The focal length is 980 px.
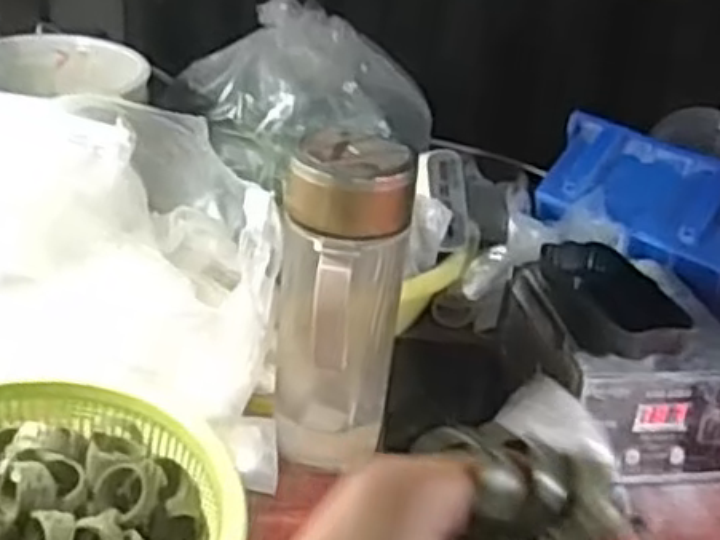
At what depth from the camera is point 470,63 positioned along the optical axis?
1362 mm

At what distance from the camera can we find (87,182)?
0.510m

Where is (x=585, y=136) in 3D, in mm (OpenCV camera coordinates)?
(166, -98, 722)

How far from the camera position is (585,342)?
1.832 feet

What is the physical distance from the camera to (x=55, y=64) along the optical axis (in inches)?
26.36

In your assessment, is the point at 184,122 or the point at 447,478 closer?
the point at 447,478

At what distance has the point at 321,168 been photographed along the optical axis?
1.611ft

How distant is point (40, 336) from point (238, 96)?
225mm

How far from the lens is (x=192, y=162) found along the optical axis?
56.3 cm

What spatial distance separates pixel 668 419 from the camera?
56.3 cm

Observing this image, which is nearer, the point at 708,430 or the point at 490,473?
the point at 490,473

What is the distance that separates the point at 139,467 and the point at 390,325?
0.159 metres

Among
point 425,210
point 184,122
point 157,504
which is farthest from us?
point 425,210

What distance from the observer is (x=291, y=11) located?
69.9 cm

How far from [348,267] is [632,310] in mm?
201

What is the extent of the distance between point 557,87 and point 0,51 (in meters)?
0.900

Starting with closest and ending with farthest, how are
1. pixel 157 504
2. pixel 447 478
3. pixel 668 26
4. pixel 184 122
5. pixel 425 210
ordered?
pixel 447 478 → pixel 157 504 → pixel 184 122 → pixel 425 210 → pixel 668 26

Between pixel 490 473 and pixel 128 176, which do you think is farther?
pixel 128 176

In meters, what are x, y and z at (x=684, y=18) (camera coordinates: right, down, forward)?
(0.441, -0.342, 1.331)

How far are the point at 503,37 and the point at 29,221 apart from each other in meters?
0.931

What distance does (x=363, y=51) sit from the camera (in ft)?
2.288

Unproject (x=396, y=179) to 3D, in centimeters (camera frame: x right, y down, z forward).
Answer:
(1.9, -4.6, 49.9)

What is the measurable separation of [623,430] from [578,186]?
20.2cm
